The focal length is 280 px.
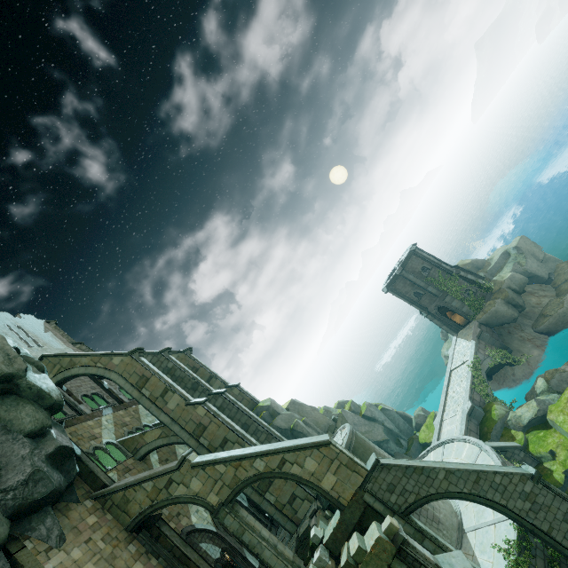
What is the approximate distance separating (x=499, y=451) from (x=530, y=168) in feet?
268

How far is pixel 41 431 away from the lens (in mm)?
13914

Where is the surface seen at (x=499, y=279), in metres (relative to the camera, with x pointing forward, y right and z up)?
(32.28, 24.46, 0.55)

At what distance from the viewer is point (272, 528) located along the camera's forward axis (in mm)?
20906

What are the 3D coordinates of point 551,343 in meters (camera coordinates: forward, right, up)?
(27.00, 25.44, -5.61)

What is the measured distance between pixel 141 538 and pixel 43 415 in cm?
786

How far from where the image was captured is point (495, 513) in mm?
15633

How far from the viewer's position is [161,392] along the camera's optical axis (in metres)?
19.8

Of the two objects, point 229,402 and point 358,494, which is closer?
point 358,494

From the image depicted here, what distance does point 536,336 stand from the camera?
2784 cm

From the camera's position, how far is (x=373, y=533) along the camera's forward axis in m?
9.98

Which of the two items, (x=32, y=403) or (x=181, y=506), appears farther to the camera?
(x=181, y=506)

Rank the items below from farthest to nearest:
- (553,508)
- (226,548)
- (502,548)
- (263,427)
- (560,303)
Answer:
(560,303)
(263,427)
(226,548)
(502,548)
(553,508)

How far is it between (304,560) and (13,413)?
15548 millimetres

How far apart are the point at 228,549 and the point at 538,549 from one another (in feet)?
53.1

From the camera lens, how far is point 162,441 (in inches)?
752

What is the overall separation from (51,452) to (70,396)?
28.5 ft

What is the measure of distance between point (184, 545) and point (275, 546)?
4.77 m

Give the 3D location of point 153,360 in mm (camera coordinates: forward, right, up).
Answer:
(24672, -11295, -6669)

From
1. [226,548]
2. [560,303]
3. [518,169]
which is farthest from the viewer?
[518,169]

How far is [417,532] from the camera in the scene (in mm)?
12906

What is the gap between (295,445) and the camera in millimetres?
14234

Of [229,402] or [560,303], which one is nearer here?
[229,402]
